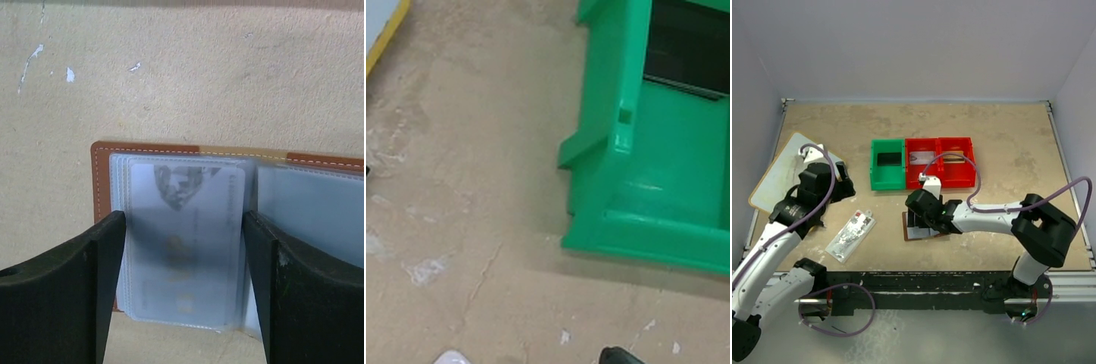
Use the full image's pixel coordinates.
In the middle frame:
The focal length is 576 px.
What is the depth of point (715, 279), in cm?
35.3
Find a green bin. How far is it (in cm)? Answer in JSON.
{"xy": [699, 186], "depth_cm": 35.7}
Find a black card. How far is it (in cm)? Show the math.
Location: (692, 46)
Edge pixels: (680, 89), (703, 6)
Size in the image = √((703 - 680)² + (89 - 6)²) = 86 px
True size ≈ 5.5 cm
Depth = focal length · true size / size in the image = 576 · 5.5 / 86 = 36.8 cm
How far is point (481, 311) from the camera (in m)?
0.318
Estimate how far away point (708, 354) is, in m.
0.348
